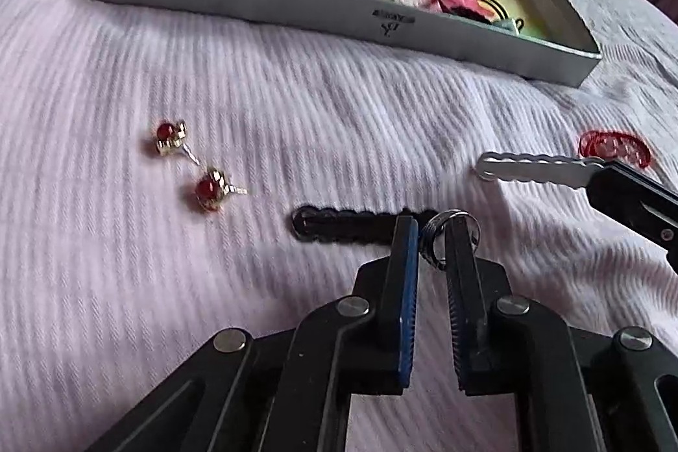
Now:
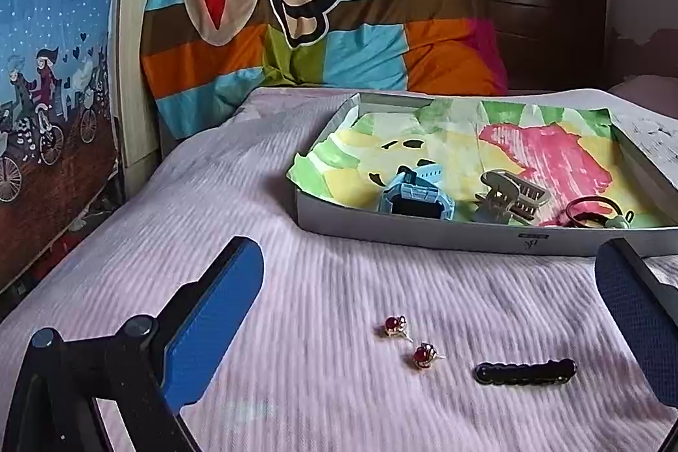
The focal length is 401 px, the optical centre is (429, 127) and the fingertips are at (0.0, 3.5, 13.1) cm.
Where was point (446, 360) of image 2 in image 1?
[248, 197]
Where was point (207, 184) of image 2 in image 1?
out of view
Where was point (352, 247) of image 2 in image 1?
[143, 17]
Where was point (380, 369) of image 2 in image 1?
[143, 213]
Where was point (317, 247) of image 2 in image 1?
[95, 18]
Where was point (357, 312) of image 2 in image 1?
[121, 114]
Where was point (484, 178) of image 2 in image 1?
out of view
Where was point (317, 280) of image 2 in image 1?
[79, 66]
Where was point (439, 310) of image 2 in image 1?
[243, 109]
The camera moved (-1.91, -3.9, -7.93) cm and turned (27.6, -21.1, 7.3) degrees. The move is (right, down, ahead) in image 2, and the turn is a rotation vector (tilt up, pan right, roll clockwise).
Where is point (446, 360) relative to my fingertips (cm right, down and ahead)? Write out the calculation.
In image 1: (248, 197)
Lens distortion: too large to triangulate
Depth by eye ~ 19.0 cm
Right of the camera ~ 0.9 cm
Down from the camera ~ 12.6 cm
From the fingertips = (right, down, depth) - fingertips = (0.9, 12.6, 19.0) - (0.0, 3.5, 13.1) = (0.9, 9.1, 5.9) cm
Is that point where the fingertips would close? no
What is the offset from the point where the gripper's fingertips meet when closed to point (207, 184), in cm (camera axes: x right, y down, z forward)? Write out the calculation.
In image 1: out of view, so can't triangulate
Depth by eye ~ 28.5 cm
Right of the camera ~ -17.9 cm
Down from the camera ~ 4.6 cm
From the fingertips = (right, down, depth) - fingertips = (-17.9, 4.6, 28.5) - (0.0, 3.5, 13.1) = (-17.9, 1.1, 15.4) cm
Is that point where the fingertips would close? no
